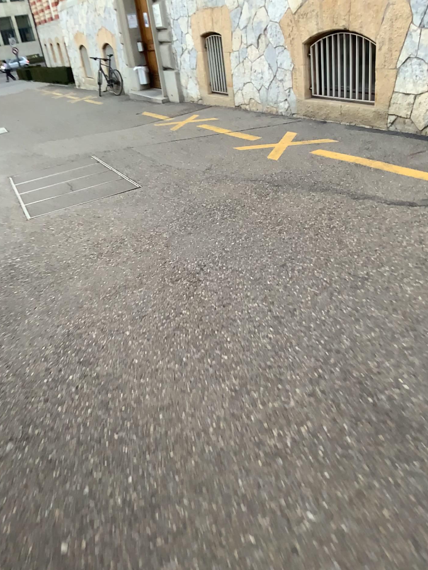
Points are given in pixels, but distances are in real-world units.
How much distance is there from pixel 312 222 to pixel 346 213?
267mm

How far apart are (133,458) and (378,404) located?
3.09ft

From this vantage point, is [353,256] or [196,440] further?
[353,256]

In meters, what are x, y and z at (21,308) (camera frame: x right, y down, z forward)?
(-1.23, 0.15, 3.09)

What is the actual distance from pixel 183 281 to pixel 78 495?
1.54m

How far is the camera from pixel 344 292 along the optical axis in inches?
101

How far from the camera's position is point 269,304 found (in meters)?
2.60

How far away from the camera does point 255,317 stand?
8.20 feet

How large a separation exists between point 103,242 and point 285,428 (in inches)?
99.6

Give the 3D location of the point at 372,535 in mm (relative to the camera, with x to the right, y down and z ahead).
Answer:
(449, 714, 1379)

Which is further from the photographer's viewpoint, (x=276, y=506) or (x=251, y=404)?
(x=251, y=404)

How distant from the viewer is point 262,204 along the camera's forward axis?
4024mm

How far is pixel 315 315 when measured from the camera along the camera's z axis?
2424 millimetres

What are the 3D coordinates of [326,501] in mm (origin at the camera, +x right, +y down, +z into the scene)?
(347, 670, 1497)

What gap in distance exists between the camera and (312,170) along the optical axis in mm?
4574

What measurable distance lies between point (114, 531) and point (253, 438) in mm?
563

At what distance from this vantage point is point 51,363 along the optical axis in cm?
247

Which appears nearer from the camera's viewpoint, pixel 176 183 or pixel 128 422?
pixel 128 422

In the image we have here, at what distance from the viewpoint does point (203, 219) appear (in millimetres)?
3922

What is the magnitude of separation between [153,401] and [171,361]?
10.9 inches

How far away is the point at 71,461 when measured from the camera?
1.84 m

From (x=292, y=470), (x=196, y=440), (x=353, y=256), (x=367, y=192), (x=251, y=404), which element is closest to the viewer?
(x=292, y=470)

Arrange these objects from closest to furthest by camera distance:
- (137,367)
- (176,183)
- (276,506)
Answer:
(276,506)
(137,367)
(176,183)
